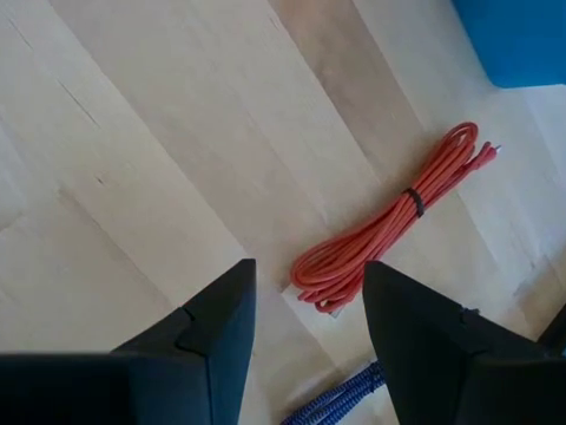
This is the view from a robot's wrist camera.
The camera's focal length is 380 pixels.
1. Need to align with the blue bin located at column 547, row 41: what's my horizontal and vertical correction?
145 mm to the right, 70 mm up.
2. Along the gripper's pointing direction, would the blue bin lie beyond a 60 mm advance?
Yes.
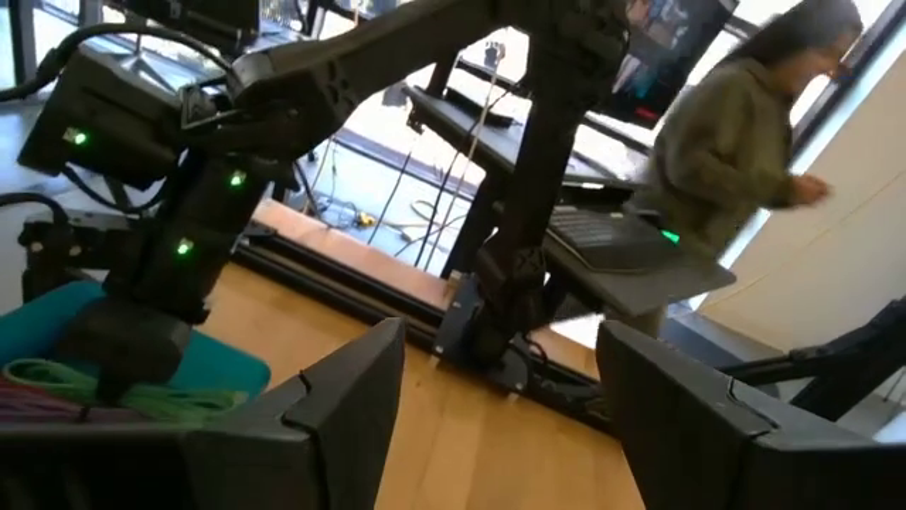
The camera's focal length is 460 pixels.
3. Need to align with the blue bin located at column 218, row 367: what's my horizontal and vertical correction?
215 mm to the left, 164 mm down.
4. Along the gripper's pointing direction, would the blue bin lie beyond a 200 mm advance?
Yes.
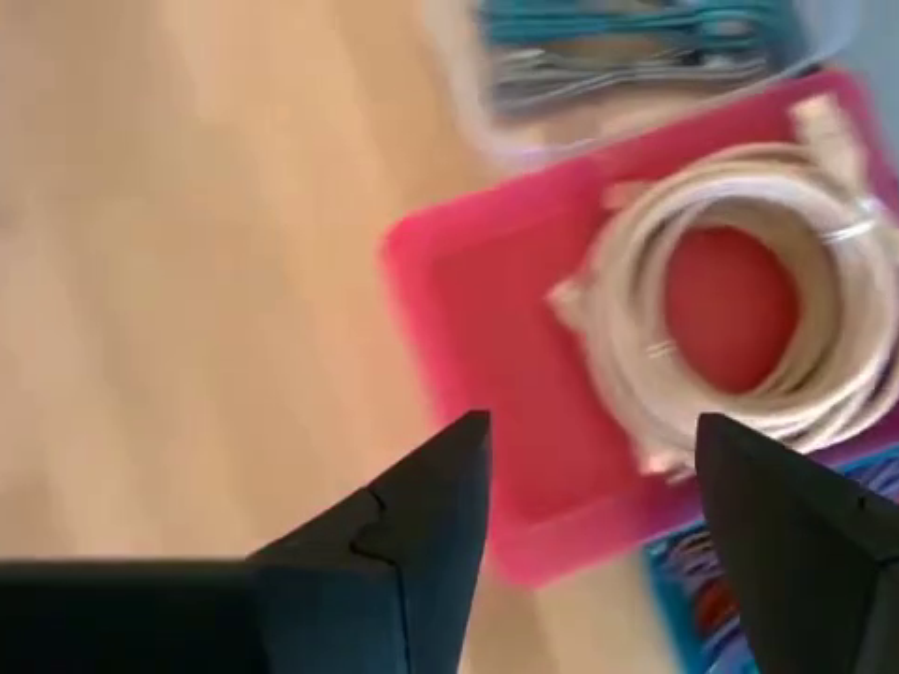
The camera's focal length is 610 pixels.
5. Along the gripper's pointing direction, would the pink bin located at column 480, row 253 lie beyond a 600 mm advance?
No.
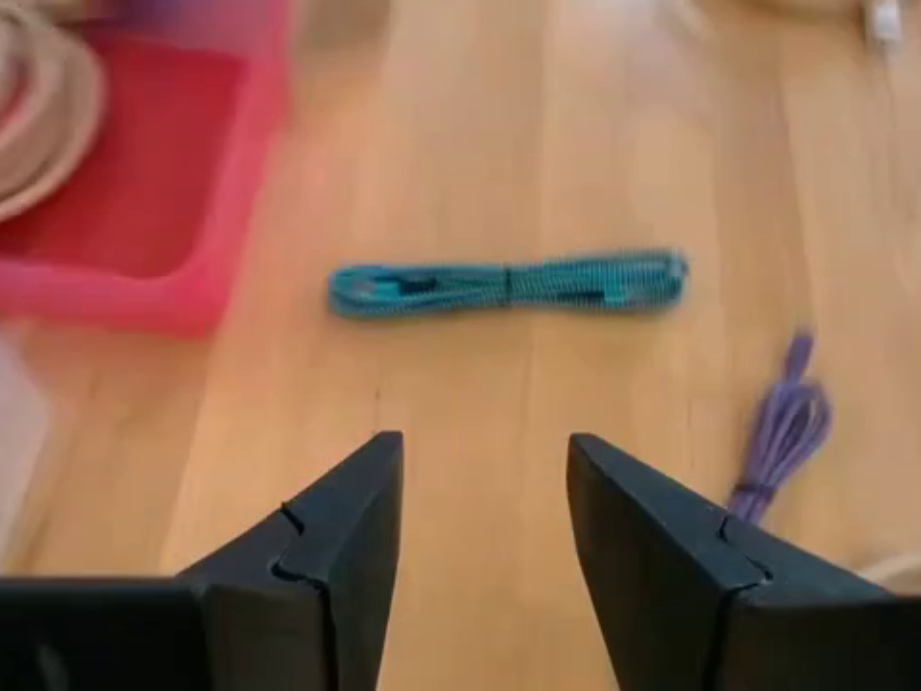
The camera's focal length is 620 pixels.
6. Along the gripper's pointing direction, would the pink bin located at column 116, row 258 lie beyond a 100 mm advance?
Yes.
